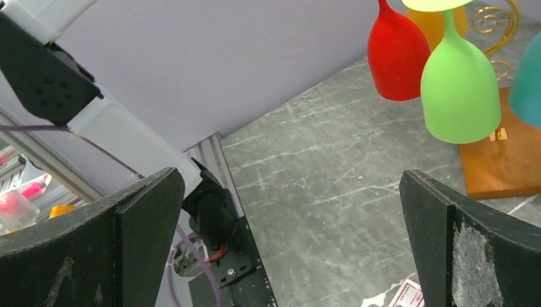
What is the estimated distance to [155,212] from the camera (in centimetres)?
12.7

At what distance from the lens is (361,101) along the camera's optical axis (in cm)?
77.4

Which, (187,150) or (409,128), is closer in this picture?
(409,128)

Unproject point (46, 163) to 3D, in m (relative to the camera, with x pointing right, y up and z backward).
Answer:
(-0.444, -0.018, -0.796)

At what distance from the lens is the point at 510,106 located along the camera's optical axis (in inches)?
15.44

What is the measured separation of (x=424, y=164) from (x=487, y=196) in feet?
0.38

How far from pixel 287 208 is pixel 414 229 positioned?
0.55 meters

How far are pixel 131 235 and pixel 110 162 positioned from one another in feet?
2.70

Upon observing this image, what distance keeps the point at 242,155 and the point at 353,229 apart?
1.063ft

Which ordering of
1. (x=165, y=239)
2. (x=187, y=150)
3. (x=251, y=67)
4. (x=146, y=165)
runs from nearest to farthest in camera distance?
(x=165, y=239)
(x=146, y=165)
(x=251, y=67)
(x=187, y=150)

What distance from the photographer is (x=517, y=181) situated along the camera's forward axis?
19.56 inches

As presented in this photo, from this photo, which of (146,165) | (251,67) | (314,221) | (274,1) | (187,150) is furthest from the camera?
(187,150)

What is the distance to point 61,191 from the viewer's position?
39.51 inches

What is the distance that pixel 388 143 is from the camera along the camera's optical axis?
67.0 centimetres

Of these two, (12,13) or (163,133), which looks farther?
(163,133)

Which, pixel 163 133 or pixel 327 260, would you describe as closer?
pixel 327 260

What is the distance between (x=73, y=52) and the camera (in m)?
0.72

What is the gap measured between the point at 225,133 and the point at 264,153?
6.17 inches

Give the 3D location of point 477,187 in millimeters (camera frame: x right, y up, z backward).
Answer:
(297, -50, -519)

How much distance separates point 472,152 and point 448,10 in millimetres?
337

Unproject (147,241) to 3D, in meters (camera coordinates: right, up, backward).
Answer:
(-0.037, -0.027, -0.121)

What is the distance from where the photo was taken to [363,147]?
0.69 metres

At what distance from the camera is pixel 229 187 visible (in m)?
0.78
